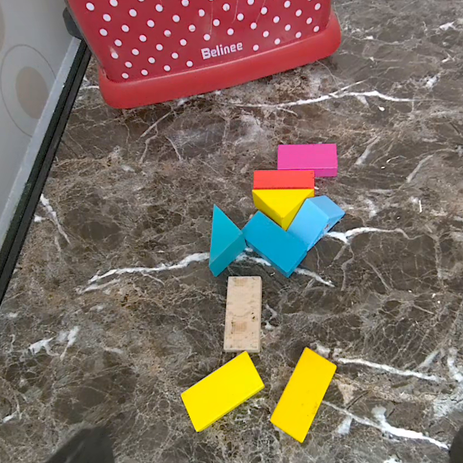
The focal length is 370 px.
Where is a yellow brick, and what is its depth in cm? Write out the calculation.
Position in the image: (230, 384)
Endpoints: (188, 414), (255, 368)
Apparent size = √((255 - 188)² + (414 - 368)²) = 81 px
Physical size ≈ 6.0 cm
Depth = focal length · physical size / apparent size = 370 · 6.0 / 81 = 27.4 cm
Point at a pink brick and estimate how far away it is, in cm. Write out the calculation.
Position in the image: (297, 156)
Endpoints: (277, 160), (337, 160)
Apparent size = 337 - 277 = 60 px
Physical size ≈ 6.0 cm
Depth = focal length · physical size / apparent size = 370 · 6.0 / 60 = 37.0 cm
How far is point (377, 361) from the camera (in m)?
0.31
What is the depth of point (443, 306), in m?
0.32
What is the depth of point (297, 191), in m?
0.34
